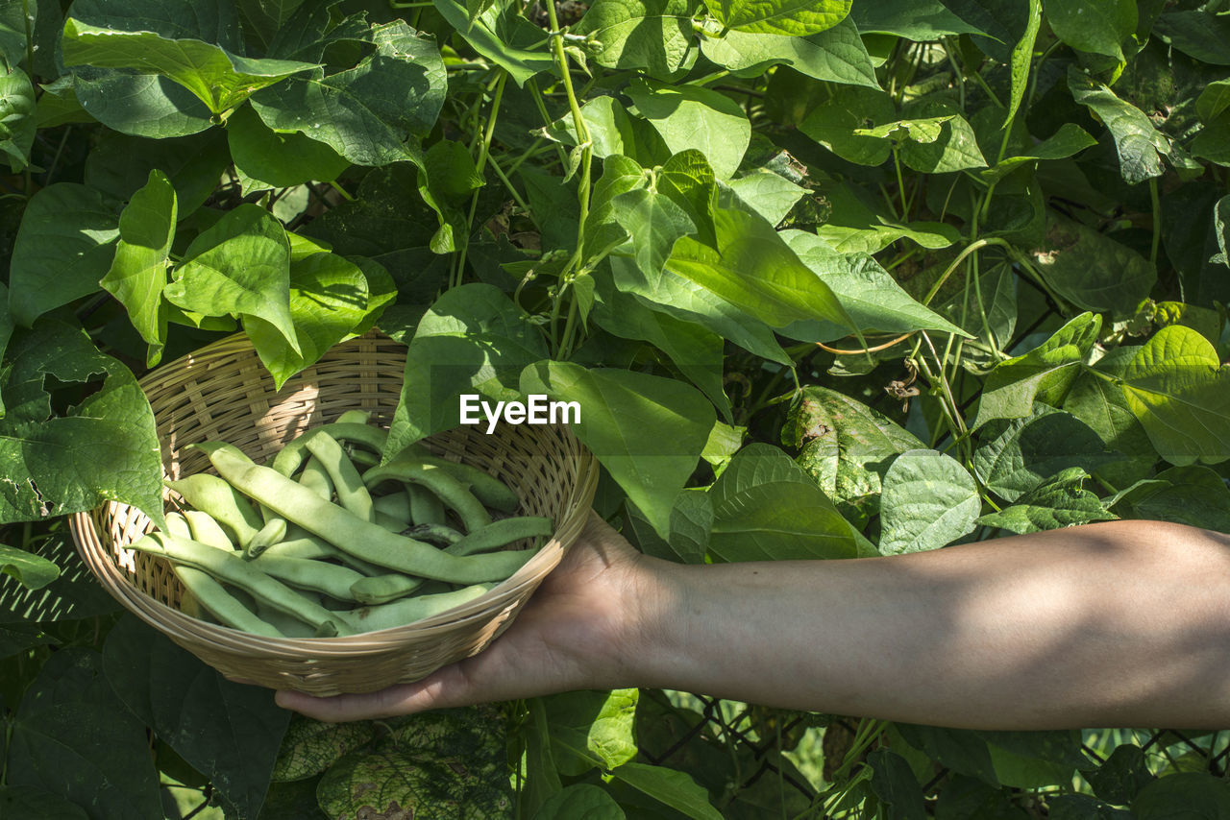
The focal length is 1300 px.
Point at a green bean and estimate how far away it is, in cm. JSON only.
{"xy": [356, 527], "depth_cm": 64.6}
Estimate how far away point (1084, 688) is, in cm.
60.6
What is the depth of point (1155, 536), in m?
0.625
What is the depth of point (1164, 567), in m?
0.611
